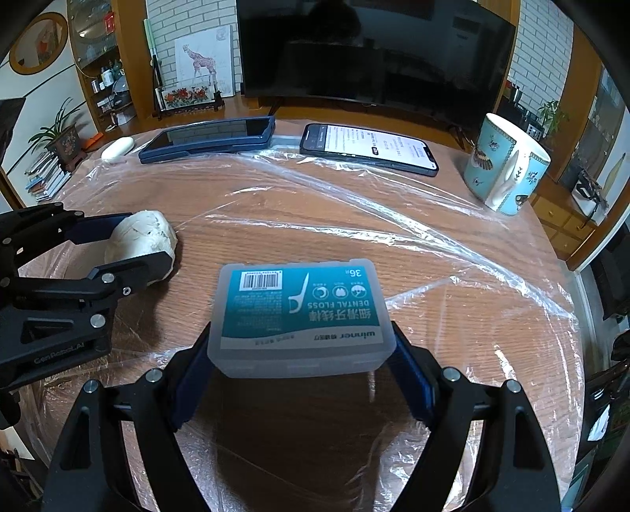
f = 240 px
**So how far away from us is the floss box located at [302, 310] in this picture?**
0.101 metres

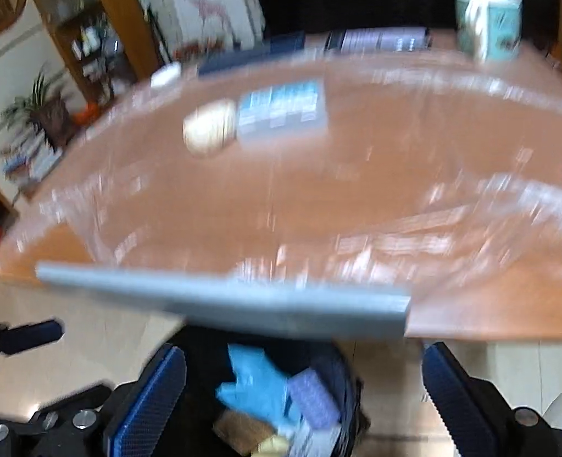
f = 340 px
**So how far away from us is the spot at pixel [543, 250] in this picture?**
0.147 metres

